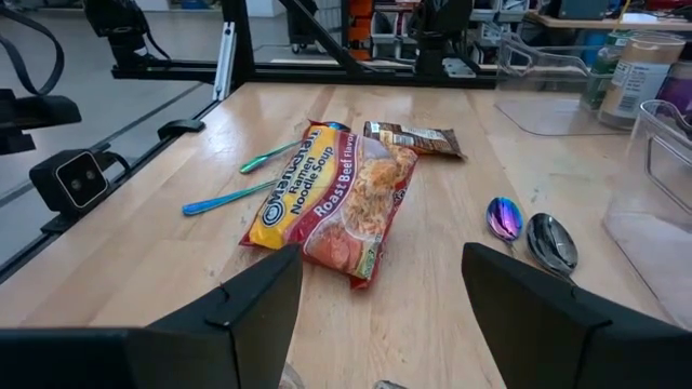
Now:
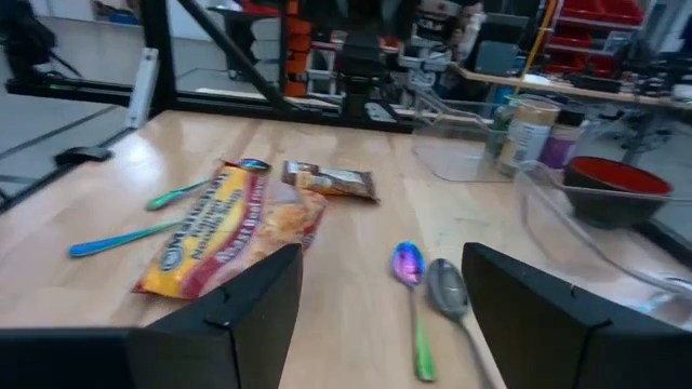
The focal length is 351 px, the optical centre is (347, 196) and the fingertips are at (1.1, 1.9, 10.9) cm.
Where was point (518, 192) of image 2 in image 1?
[640, 136]
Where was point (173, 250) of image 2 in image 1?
[274, 205]
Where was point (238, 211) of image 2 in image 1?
[331, 167]
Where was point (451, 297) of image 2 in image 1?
[554, 253]
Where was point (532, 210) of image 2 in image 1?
[659, 155]
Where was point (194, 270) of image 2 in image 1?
[294, 224]
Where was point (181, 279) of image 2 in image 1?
[283, 232]
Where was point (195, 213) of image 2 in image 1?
[290, 171]
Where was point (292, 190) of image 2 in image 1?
[382, 146]
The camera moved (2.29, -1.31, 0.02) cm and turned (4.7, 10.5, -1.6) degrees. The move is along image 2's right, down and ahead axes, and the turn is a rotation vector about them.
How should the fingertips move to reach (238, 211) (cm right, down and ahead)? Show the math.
Match in image 1: (331, 167)
Lens distortion: small
Corrected for the turn = (331, 167) rotated by (-4.7, -10.5, 1.6) degrees = (266, 194)
Disparity in x = 266 - 238 = 28 px
Pixels from centre = 266 - 347 = -81 px
Depth = (focal length * move right - pixels from centre * move ahead) / disparity = (351 * 2.29 - (-81) * 0.02) / 28 = (803.79 - (-1.62)) / 28 = 805.41 / 28 = 28.8 cm
Right of the camera = (x - centre x) * depth / focal length = (238 - 347) * 28.8 / 351 = -8.9 cm
Down from the camera = (y - centre y) * depth / focal length = (211 - 196) * 28.8 / 351 = 1.2 cm
Offset = (right, down, depth) - fingertips = (-8.9, 1.2, 28.8) - (1.1, 1.9, 10.9) = (-10.0, -0.7, 17.9) cm
Is that point where the fingertips would close? no
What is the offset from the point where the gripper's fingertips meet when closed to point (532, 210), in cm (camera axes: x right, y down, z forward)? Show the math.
Match in image 1: (659, 155)
Lens distortion: small, but the parallax is too slight for a reliable depth
Estimated depth ≈ 28.1 cm
Right of the camera ≈ 15.0 cm
Down from the camera ≈ 1.1 cm
Offset = (right, down, depth) - fingertips = (15.0, 1.1, 28.1) - (1.1, 1.9, 10.9) = (13.9, -0.8, 17.2) cm
Is that point where the fingertips would close? no
